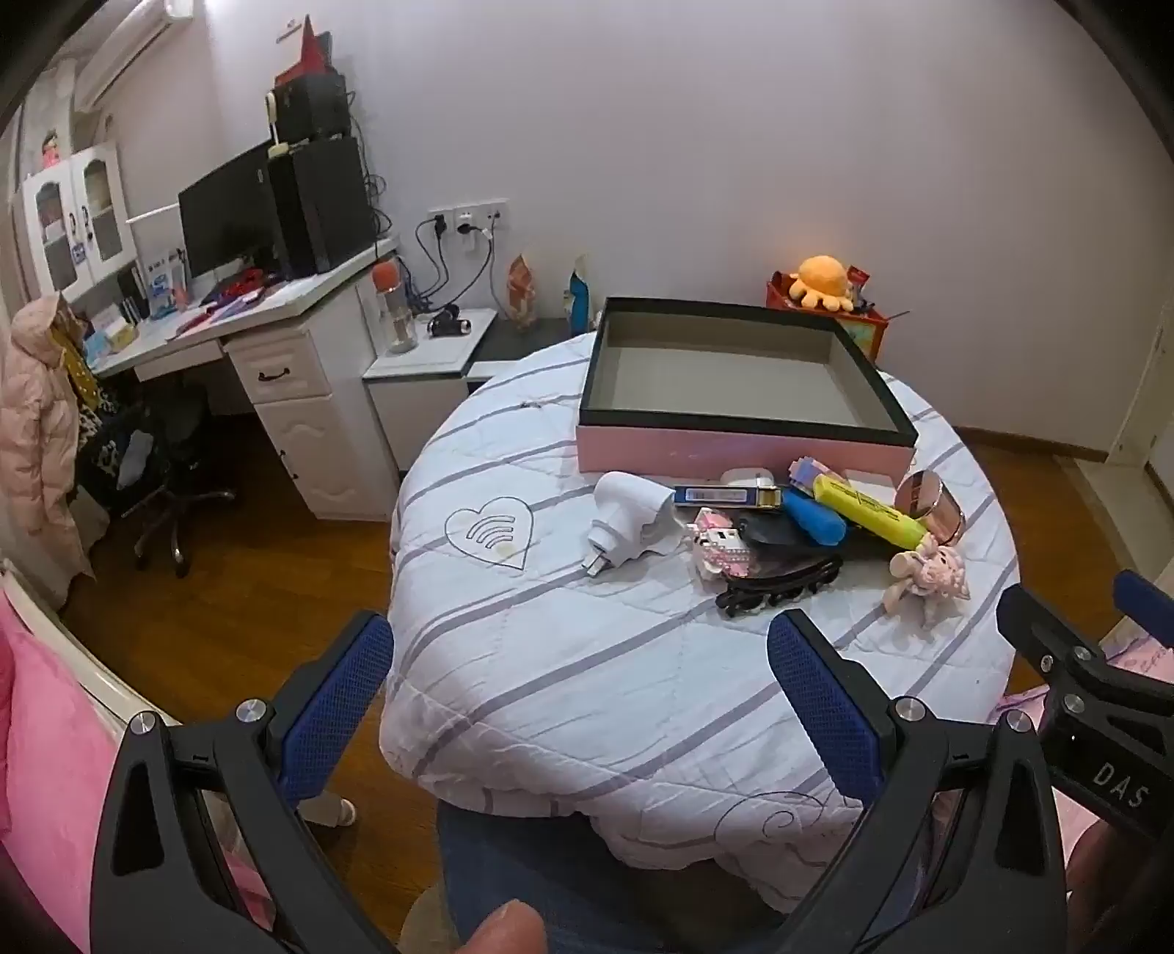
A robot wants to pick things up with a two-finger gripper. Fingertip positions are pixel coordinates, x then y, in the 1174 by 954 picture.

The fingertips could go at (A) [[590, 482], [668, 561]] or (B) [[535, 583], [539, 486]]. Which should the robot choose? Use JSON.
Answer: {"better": "A", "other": "misses"}

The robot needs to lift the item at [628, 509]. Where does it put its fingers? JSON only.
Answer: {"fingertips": [[573, 525], [685, 532]]}

